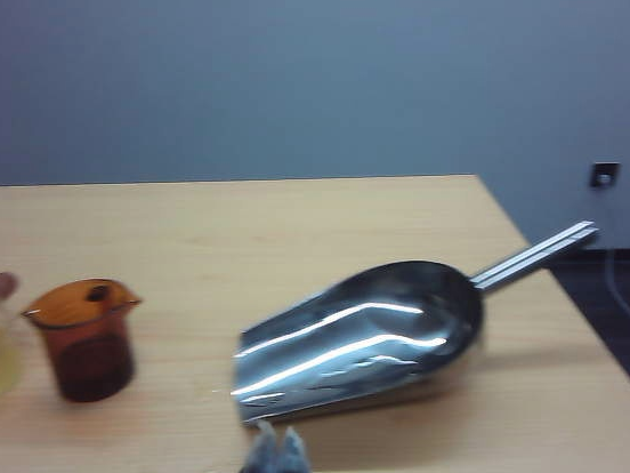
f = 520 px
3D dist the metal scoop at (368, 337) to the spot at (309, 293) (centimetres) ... 10.4
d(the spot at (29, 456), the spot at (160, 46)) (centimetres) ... 161.2
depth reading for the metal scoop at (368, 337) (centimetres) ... 36.1
